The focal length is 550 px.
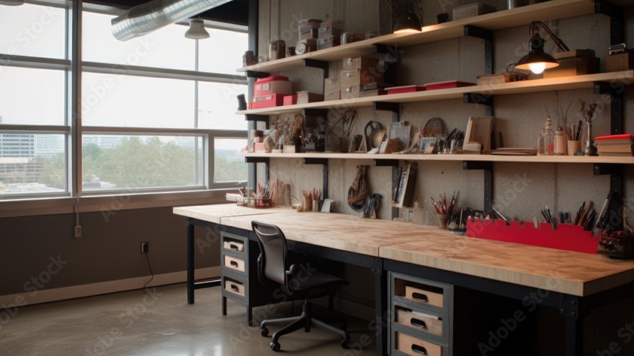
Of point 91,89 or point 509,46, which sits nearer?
point 509,46

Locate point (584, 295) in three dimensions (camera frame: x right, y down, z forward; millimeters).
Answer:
(1045, 459, 2176)

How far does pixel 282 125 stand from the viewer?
199 inches

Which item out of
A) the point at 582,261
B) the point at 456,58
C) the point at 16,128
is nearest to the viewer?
the point at 582,261

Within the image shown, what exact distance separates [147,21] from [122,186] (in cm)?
176

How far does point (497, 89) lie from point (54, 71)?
4266 millimetres

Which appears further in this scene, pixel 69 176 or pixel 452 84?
pixel 69 176

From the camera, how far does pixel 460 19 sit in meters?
3.35

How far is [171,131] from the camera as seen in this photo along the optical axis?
6.12 m

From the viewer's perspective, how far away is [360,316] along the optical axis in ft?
14.8

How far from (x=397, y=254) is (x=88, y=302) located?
11.4ft

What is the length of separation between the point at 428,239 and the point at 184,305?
2695mm

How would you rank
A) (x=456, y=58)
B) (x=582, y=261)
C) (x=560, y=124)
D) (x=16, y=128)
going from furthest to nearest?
(x=16, y=128)
(x=456, y=58)
(x=560, y=124)
(x=582, y=261)

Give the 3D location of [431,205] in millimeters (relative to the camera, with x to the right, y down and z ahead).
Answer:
(800, 192, 3877)

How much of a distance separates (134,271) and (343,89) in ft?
9.98

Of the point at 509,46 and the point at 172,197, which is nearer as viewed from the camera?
the point at 509,46

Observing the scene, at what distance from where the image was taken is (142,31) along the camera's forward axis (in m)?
5.42

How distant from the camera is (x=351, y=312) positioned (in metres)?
4.60

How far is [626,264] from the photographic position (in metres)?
2.52

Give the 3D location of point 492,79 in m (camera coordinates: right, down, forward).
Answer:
(1.02, -0.57, 3.19)

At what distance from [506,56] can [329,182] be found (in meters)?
1.91

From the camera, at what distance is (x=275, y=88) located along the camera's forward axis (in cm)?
503

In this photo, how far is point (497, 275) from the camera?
248 centimetres
